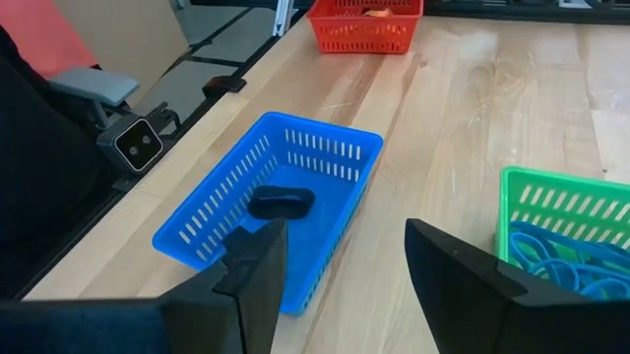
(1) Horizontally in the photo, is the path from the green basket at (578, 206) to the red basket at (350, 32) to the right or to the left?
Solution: left
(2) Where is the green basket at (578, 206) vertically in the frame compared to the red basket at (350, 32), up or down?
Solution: down
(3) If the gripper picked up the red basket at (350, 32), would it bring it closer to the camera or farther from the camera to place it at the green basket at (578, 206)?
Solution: closer
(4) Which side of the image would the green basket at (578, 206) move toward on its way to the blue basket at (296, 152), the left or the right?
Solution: left
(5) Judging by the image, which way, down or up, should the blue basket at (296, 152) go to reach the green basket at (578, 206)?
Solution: down
